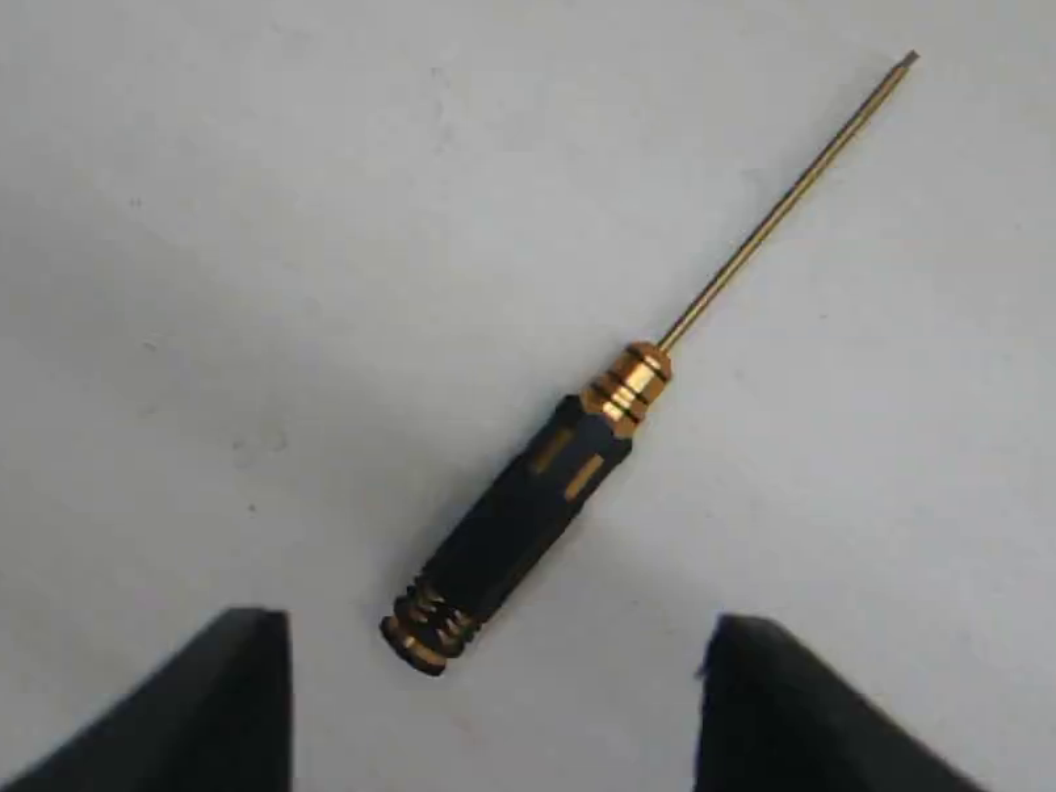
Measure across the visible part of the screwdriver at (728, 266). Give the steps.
True size: about 16.8 cm
Endpoints: (402, 657), (908, 53)
Size in the image = sqrt((908 - 402)^2 + (657 - 53)^2) = 788 px
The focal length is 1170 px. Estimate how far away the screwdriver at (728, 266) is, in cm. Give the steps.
Depth = focal length * true size / size in the image = 1170 * 16.8 / 788 = 24.9 cm
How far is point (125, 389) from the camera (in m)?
0.266
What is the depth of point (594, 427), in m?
0.249
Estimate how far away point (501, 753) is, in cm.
26.7
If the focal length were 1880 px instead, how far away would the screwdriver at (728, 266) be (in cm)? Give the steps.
Depth = focal length * true size / size in the image = 1880 * 16.8 / 788 = 40.1 cm
